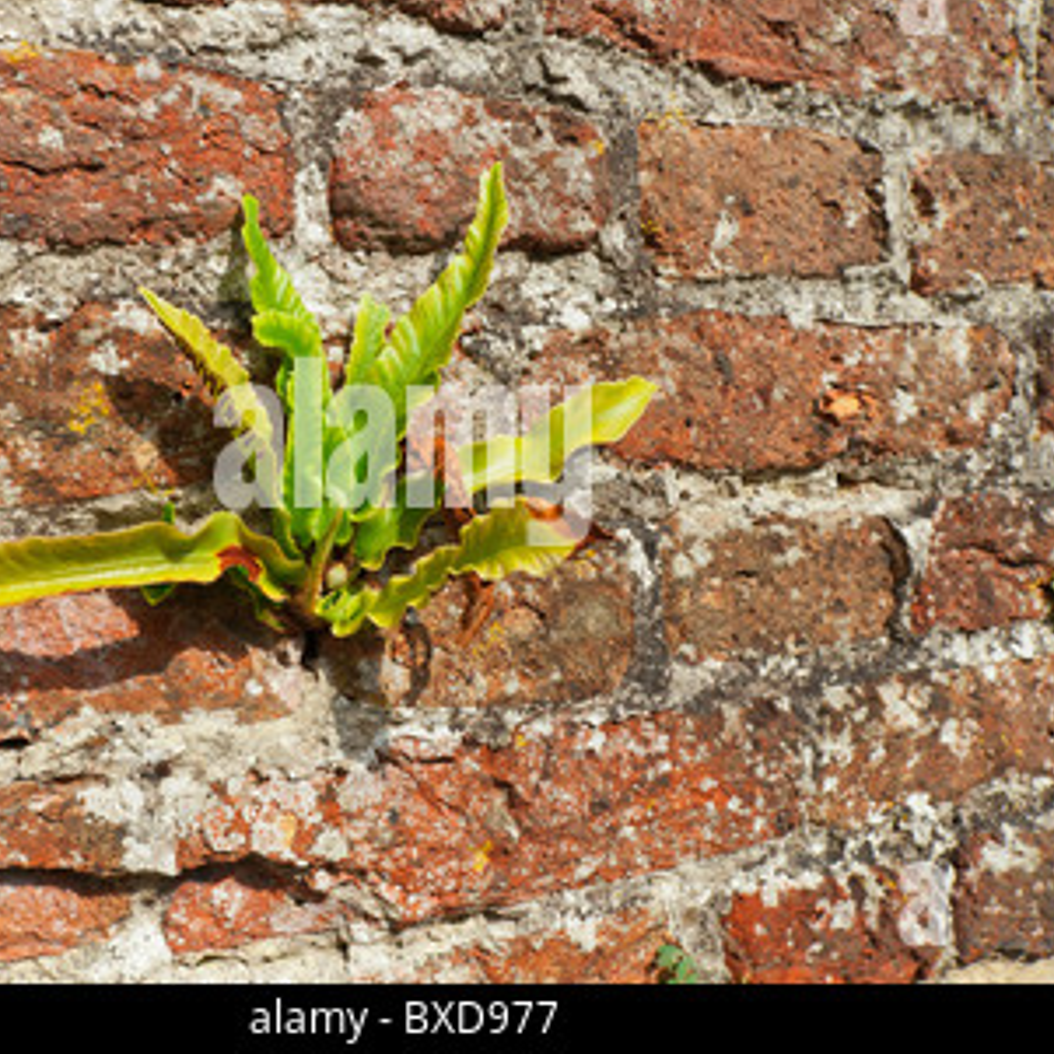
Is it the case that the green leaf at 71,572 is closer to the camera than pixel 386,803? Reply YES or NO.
YES.

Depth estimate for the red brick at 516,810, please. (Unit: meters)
The camera is 0.568m from the red brick at 516,810.

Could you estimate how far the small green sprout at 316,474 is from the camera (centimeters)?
About 50.5cm.

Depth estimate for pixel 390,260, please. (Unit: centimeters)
That's 55.2cm.

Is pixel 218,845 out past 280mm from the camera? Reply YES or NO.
YES.

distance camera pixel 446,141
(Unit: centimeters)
I'd estimate 55.2cm.

